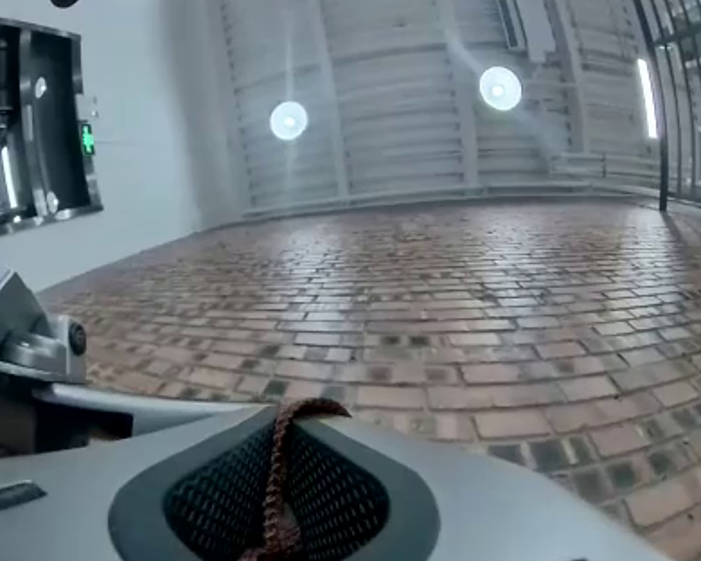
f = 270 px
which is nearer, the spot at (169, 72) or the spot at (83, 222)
spot at (83, 222)
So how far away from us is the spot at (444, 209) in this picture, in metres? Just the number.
2.65
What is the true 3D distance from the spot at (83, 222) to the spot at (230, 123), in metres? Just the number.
2.86
